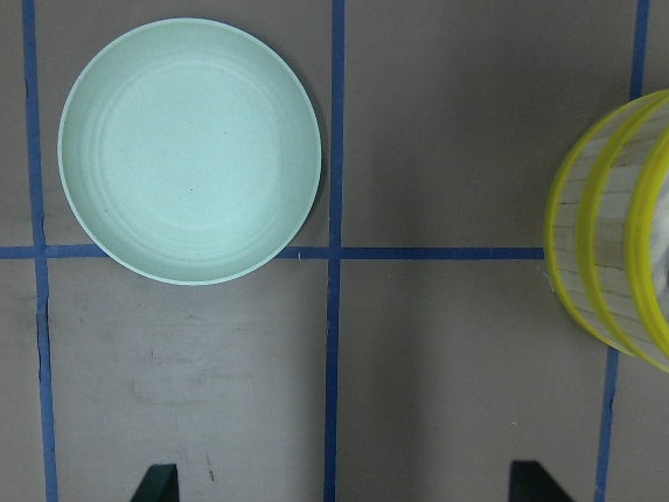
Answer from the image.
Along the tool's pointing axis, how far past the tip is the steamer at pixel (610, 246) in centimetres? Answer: about 20.6cm
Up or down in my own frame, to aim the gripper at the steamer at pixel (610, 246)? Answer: up
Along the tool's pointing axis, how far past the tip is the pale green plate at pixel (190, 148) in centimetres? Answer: about 28.9cm
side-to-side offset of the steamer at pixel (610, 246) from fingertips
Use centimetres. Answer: right by 19.5cm
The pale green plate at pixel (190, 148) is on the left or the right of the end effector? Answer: left
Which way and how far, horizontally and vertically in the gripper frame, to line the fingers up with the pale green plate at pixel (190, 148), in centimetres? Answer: left by 9.9cm, then up by 13.5cm
